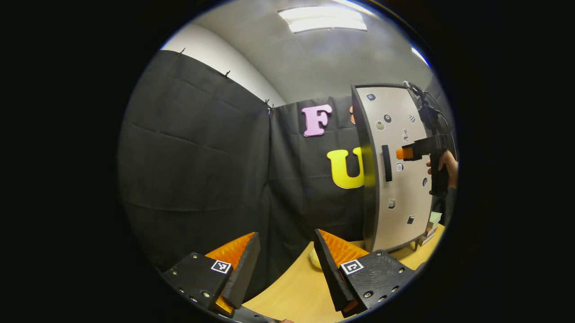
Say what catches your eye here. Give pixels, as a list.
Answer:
- wooden table (296, 291)
- handle (386, 163)

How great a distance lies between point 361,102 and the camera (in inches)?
26.16

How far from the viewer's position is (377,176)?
606mm

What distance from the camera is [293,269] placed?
0.650 meters
